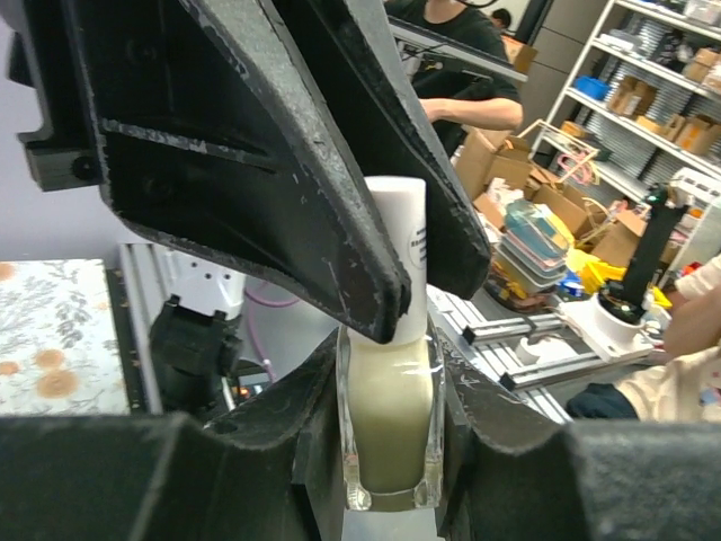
Operator: In the actual world, pixel (293, 209) is how far from pixel (35, 257)? Roughly is fine.
Robot: around 79 centimeters
Operator: Please tell me the depth of pixel (682, 50) as seen from the camera. Roughly is fine.
Robot: around 347 centimeters
Operator: If I'm looking through this camera, how far away is pixel (184, 47)? Roughly is fine.
Robot: around 10 centimeters
